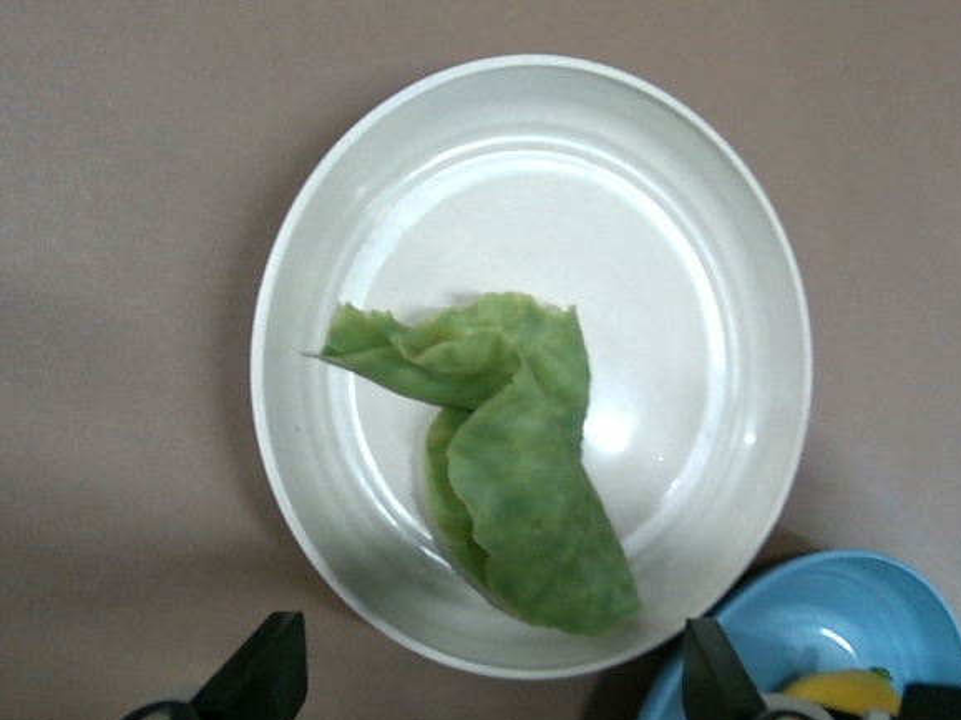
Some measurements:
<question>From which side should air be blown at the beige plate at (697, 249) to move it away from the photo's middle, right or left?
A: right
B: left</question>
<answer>B</answer>
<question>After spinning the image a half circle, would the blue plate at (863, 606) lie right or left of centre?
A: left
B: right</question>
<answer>A</answer>
